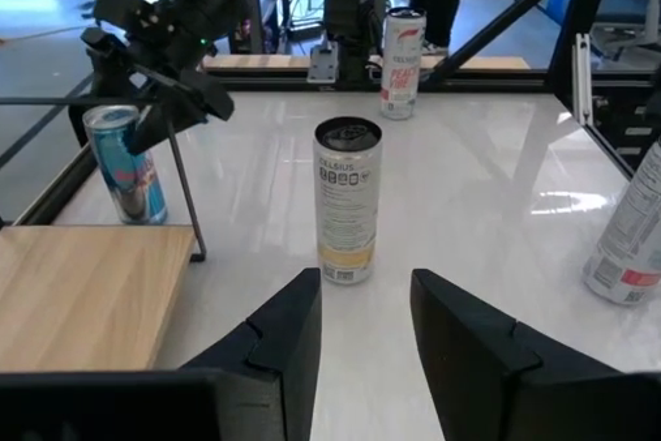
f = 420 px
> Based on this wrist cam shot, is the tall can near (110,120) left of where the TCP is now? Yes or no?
yes
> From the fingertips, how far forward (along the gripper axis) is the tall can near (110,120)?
316 millimetres
